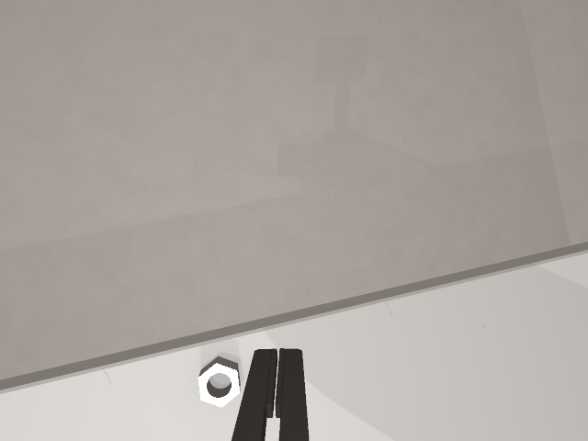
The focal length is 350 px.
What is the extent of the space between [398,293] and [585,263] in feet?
0.522

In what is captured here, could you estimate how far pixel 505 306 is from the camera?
27.1 centimetres

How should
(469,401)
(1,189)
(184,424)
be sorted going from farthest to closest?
1. (1,189)
2. (469,401)
3. (184,424)

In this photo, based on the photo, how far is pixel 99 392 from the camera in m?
0.233

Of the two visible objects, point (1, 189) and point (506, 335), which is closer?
point (506, 335)

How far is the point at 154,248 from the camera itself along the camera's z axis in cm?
89.4

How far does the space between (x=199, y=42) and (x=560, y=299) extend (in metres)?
0.963

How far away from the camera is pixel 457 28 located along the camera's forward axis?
1019 mm

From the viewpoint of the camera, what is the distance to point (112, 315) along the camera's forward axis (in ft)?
2.877

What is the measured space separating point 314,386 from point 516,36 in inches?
48.47

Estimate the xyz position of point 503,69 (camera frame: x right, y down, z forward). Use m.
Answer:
(0.625, -0.452, 1.033)

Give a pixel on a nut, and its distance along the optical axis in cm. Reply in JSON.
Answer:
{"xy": [213, 391], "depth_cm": 23.5}

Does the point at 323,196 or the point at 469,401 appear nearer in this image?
the point at 469,401

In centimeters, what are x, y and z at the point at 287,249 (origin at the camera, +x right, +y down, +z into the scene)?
(-1.9, 7.9, 93.7)

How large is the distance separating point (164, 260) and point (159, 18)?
2.092 ft

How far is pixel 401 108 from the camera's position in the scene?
990 millimetres

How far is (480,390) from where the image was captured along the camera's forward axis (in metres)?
0.267

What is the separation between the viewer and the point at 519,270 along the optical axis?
0.898 ft
